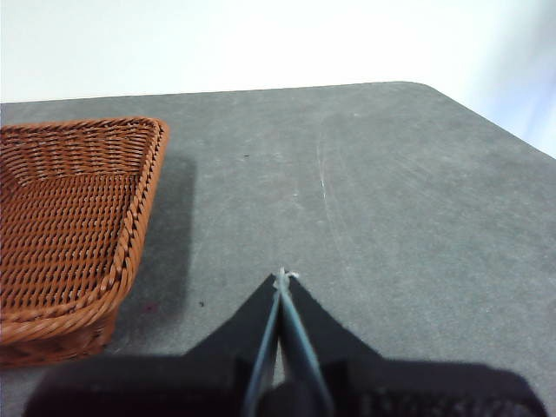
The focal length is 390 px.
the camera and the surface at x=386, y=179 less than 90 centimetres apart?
Yes.

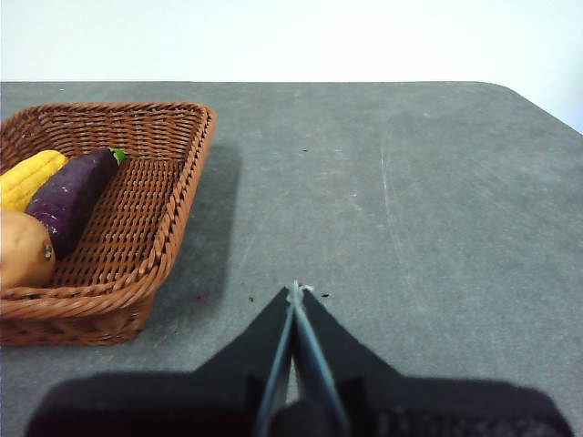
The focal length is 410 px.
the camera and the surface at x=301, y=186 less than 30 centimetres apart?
No.

